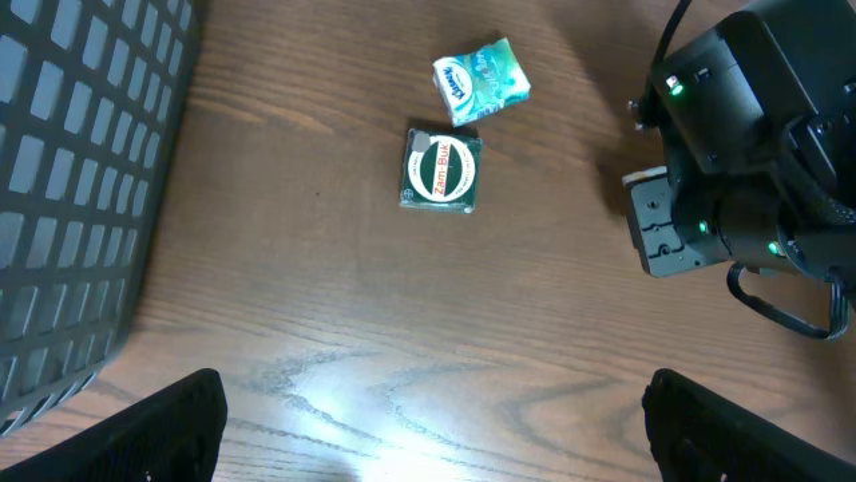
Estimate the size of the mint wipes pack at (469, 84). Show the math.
Actual span ≈ 6.9 cm
Edges: (442, 96), (518, 64)
Apparent span = sqrt((518 - 442)^2 + (96 - 64)^2) = 82 px
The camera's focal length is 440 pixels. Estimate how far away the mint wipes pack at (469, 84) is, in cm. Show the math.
Depth = focal length * actual span / apparent span = 440 * 6.9 / 82 = 37.0 cm
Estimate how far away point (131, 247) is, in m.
0.31
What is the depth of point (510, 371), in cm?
37.9
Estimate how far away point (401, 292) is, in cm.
37.5
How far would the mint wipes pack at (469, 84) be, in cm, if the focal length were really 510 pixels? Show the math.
Depth = focal length * actual span / apparent span = 510 * 6.9 / 82 = 42.9 cm
